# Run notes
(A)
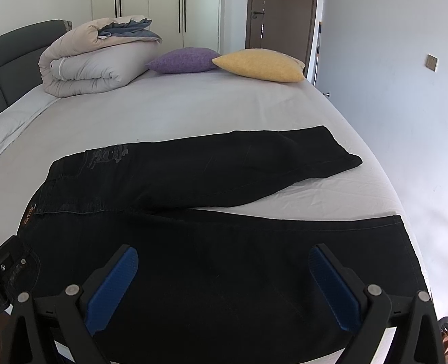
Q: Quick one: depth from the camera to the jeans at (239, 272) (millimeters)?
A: 257 millimeters from the camera.
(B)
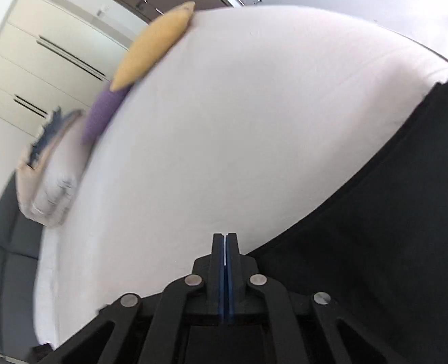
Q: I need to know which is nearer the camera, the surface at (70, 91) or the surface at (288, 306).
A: Should be the surface at (288, 306).
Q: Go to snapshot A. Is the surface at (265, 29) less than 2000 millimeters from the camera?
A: No
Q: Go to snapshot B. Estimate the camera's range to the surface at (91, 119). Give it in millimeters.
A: Roughly 1029 millimeters from the viewpoint.
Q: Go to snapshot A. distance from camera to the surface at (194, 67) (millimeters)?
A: That's 1160 millimeters.
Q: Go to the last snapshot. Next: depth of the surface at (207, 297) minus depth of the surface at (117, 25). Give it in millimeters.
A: About -1996 millimeters.
